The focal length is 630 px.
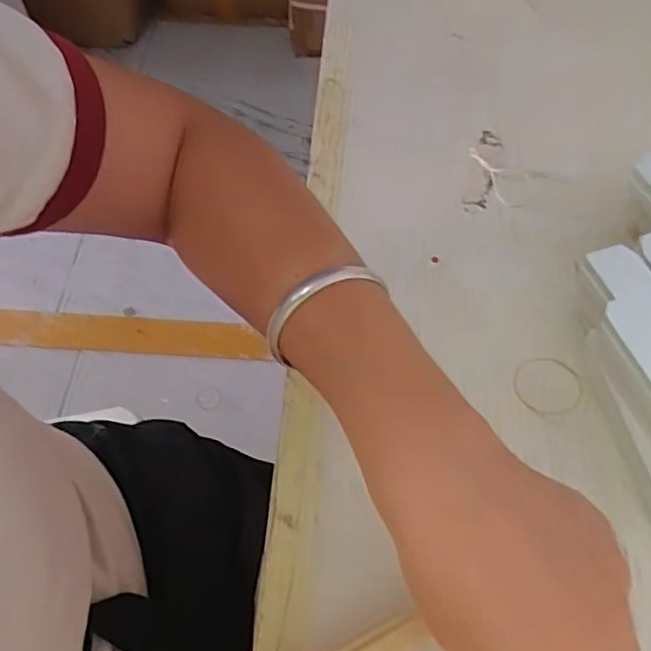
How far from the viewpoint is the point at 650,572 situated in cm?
28.4

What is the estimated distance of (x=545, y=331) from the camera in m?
0.347

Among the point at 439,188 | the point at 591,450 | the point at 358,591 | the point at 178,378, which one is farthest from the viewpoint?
the point at 178,378

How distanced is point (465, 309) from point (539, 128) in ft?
1.072

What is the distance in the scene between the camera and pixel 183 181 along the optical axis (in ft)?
0.939

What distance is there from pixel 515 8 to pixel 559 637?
49.1 centimetres

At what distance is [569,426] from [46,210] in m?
0.265

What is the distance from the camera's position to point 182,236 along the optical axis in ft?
0.977

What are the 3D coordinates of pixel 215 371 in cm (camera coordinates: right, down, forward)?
(-20.0, 8.4, 115.1)

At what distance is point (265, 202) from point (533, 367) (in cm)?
17.1

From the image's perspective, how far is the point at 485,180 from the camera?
0.410m

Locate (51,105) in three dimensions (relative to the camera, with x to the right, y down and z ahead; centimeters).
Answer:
(-10.2, -8.2, 23.6)

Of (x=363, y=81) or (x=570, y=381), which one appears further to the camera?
(x=363, y=81)

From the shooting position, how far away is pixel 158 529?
0.472m

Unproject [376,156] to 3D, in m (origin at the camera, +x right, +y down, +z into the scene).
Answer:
(0.035, -0.117, 0.434)

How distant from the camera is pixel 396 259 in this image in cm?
39.2

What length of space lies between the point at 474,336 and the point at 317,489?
4.87 inches

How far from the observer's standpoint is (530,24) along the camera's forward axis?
20.68 inches

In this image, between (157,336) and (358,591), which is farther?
(157,336)

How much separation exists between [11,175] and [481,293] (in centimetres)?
25.1

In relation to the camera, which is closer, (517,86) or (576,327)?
(576,327)

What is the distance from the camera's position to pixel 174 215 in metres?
0.295

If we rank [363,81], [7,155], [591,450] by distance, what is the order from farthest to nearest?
[363,81] → [591,450] → [7,155]
